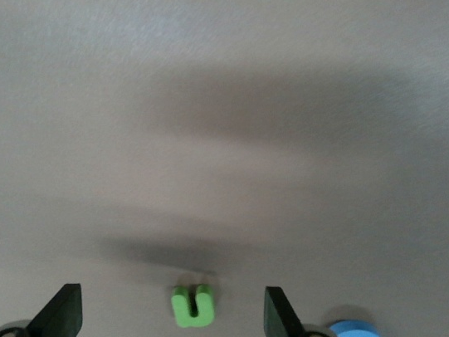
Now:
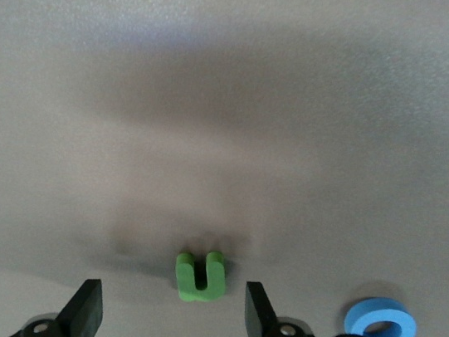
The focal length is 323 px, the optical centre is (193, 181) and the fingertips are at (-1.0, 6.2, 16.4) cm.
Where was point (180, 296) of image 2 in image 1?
[177, 323]
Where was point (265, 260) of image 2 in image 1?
[251, 278]
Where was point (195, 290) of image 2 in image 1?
[189, 317]
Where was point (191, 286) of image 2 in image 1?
[186, 314]
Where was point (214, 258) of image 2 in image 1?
[203, 290]
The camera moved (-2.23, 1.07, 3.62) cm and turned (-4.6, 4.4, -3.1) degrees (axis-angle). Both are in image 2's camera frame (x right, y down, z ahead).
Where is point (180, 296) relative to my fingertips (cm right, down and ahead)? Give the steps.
In image 1: (177, 323)
Lens distortion: small
With the camera's turn undone = (177, 323) rotated by (4.6, -4.4, 3.1) degrees = (146, 292)
Parallax in x = 146 - 180 = -34 px
Pixels from centre = 146 - 193 = -47 px
Depth = (focal length * move right - pixels from centre * move ahead) / parallax = (323 * (-2.23) - (-47) * 3.62) / (-34) = (-720.29 - (-170.14)) / (-34) = -550.15 / (-34) = 16.2 cm
Right of the camera = (x - centre x) * depth / focal length = (180 - 193) * 16.2 / 323 = -0.7 cm
Down from the camera = (y - centre y) * depth / focal length = (296 - 181) * 16.2 / 323 = 5.8 cm
Offset = (right, down, depth) - fingertips = (-0.7, 5.8, 16.2) - (-1.0, 6.2, 16.4) = (0.3, -0.4, -0.2) cm
Is that point where the fingertips would close? yes
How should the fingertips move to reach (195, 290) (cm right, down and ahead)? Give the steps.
In image 1: (189, 317)
Lens distortion: small
With the camera's turn undone = (189, 317) rotated by (4.6, -4.4, 3.1) degrees = (158, 287)
Parallax in x = 158 - 195 = -37 px
Pixels from centre = 158 - 193 = -35 px
Depth = (focal length * move right - pixels from centre * move ahead) / parallax = (323 * (-2.23) - (-35) * 3.62) / (-37) = (-720.29 - (-126.7)) / (-37) = -593.59 / (-37) = 16.0 cm
Right of the camera = (x - centre x) * depth / focal length = (195 - 193) * 16.0 / 323 = 0.1 cm
Down from the camera = (y - centre y) * depth / focal length = (290 - 181) * 16.0 / 323 = 5.4 cm
Offset = (right, down, depth) - fingertips = (0.1, 5.4, 16.0) - (-1.0, 6.2, 16.4) = (1.1, -0.8, -0.4) cm
Is that point where the fingertips would close? yes
